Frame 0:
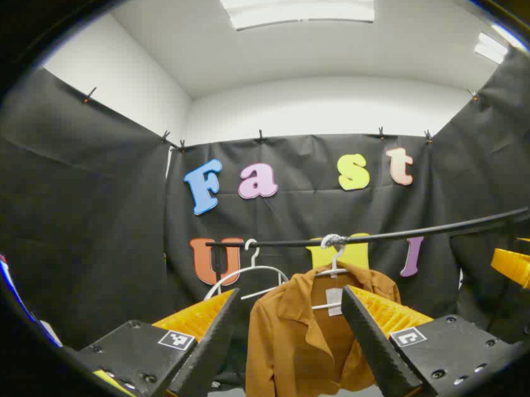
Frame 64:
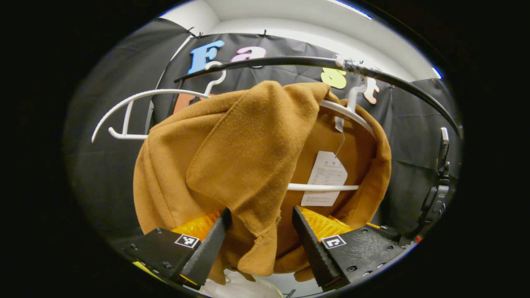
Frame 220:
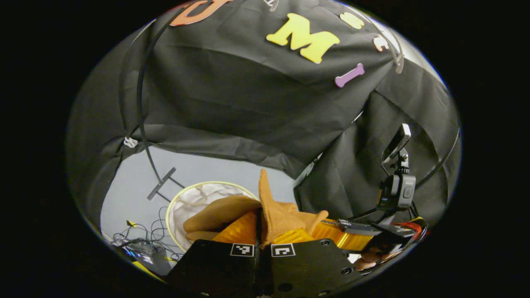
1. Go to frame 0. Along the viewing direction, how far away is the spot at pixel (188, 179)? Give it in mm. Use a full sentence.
The distance between the lens and the spot at pixel (188, 179) is 1138 mm.
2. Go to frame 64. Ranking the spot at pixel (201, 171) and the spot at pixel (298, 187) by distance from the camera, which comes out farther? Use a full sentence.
Between the spot at pixel (201, 171) and the spot at pixel (298, 187), the greater distance from the camera belongs to the spot at pixel (298, 187).
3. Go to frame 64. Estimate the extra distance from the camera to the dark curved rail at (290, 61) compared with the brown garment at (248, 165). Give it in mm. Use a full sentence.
Depth-wise, the dark curved rail at (290, 61) exceeds the brown garment at (248, 165) by 45 mm.
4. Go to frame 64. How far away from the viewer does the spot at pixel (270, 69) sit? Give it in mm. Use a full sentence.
The spot at pixel (270, 69) is at a depth of 578 mm.
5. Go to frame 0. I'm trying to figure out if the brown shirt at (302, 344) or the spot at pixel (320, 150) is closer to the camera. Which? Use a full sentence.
The brown shirt at (302, 344) and the spot at pixel (320, 150) differ in depth, and the closer of them is the brown shirt at (302, 344).
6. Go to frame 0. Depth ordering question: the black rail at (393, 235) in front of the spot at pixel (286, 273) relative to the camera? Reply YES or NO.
YES.
